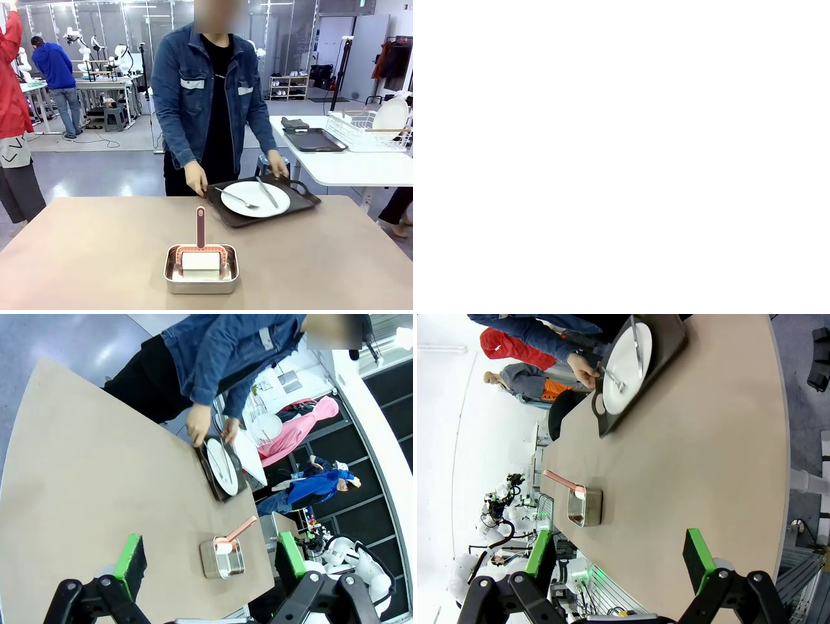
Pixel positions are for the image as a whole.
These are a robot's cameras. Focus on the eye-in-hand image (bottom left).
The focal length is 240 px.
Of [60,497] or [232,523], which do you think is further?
[232,523]

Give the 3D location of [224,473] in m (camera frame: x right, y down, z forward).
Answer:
(0.076, 0.016, 0.997)

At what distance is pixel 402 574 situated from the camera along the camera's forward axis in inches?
105.37

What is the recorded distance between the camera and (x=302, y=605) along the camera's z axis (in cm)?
7.3

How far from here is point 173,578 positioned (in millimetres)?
517

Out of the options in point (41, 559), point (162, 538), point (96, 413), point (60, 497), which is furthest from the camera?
point (162, 538)

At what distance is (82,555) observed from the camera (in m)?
0.346

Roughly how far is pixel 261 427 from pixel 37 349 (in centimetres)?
180.0

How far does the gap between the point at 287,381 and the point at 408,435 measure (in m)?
2.822

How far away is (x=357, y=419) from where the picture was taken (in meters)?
3.743

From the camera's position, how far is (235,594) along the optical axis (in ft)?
2.392

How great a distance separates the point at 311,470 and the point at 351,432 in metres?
1.846

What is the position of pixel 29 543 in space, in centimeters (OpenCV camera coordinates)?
(-25.8, 10.8, 27.1)

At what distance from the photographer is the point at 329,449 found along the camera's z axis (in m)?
4.207

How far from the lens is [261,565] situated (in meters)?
1.040

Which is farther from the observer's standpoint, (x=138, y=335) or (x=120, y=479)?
(x=138, y=335)

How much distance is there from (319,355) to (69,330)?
4.671 meters
